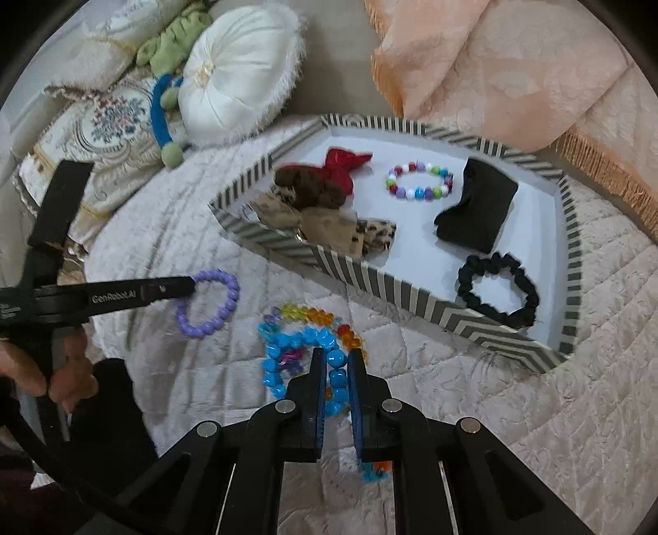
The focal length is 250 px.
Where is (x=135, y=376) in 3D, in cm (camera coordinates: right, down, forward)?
(-19.2, 8.3, 18.5)

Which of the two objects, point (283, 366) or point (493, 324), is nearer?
point (493, 324)

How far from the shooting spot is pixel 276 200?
0.220 m

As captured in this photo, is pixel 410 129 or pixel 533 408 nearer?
pixel 533 408

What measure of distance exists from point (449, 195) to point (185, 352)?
0.279m

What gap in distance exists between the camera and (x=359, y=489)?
0.110m

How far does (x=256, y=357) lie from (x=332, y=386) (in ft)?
0.229

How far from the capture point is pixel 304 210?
199 mm

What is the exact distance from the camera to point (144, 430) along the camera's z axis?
0.154 meters

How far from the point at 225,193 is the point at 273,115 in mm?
267

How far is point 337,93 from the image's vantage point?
0.408 m

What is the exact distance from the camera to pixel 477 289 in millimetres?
162

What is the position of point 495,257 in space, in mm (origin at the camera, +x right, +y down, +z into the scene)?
(122, -26, 159)

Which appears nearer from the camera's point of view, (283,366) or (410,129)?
(283,366)

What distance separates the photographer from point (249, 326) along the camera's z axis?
0.186 metres

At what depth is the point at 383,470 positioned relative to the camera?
4.08 inches

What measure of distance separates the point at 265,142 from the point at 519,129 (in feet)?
1.361

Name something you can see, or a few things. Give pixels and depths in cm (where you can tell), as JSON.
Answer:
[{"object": "blue bracelet", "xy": [274, 371]}, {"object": "tray", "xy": [395, 284], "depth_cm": 14.4}]
